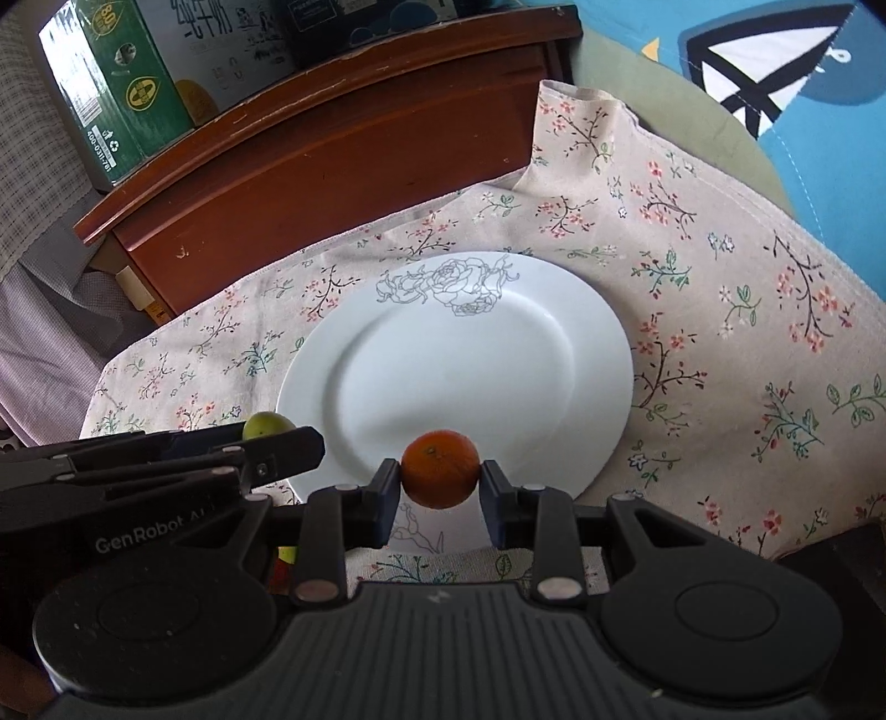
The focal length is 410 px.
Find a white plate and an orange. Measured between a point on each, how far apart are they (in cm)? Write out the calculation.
White plate: pixel (459, 365), depth: about 23.6 cm
Orange: pixel (441, 468), depth: about 13.4 cm
Gap in the image plane: about 3.8 cm
Depth gap = 23.6 - 13.4 = 10.2 cm
Distance = sqrt(gap in the image plane^2 + depth gap^2) = sqrt(3.8^2 + 10.2^2) = 10.9 cm
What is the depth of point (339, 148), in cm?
29.6
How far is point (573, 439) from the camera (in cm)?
18.0
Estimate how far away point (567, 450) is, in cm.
17.7
